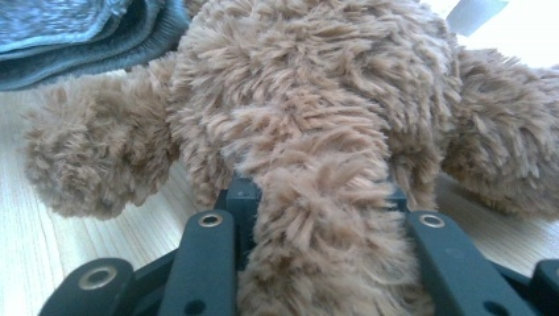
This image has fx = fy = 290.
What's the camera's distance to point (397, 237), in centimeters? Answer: 6.7 centimeters
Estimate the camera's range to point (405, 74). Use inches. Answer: 3.1 inches
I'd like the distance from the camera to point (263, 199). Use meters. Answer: 0.072 meters
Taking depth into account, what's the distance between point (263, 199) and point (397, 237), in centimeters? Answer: 3.3 centimeters
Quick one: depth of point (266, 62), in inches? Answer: 3.3 inches
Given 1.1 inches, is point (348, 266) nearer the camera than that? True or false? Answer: false
